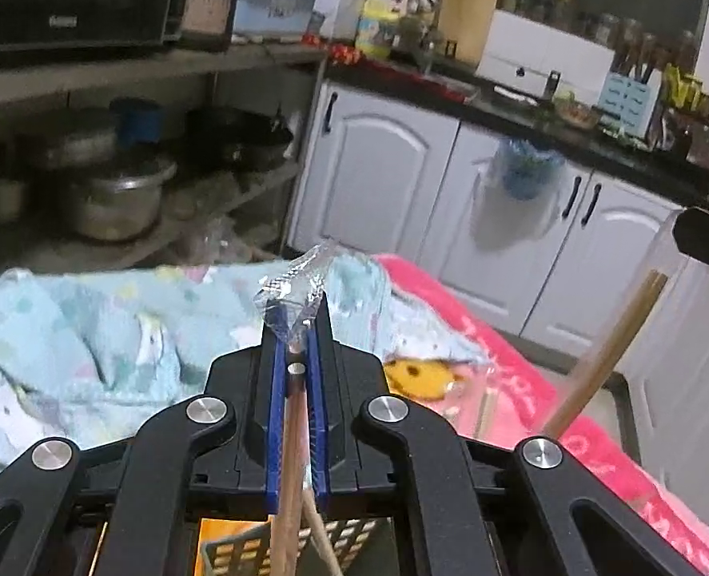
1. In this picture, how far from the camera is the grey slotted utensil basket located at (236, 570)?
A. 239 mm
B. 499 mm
A.
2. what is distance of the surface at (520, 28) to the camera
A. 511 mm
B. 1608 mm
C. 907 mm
B.
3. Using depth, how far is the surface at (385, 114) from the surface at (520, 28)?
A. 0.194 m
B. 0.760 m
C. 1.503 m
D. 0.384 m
B.
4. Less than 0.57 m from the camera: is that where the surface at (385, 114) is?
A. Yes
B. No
B.
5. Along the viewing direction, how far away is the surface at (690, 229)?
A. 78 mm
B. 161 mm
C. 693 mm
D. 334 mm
B.
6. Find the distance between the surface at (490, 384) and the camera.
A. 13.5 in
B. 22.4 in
B.
